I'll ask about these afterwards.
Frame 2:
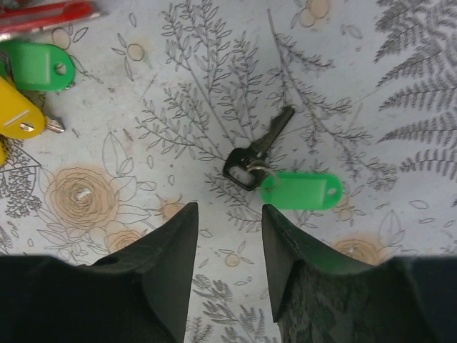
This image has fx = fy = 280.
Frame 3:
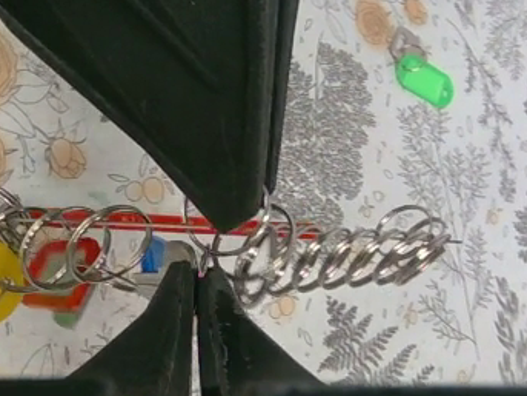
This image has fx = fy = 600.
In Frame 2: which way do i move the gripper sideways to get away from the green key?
right
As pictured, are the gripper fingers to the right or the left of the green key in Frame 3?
left
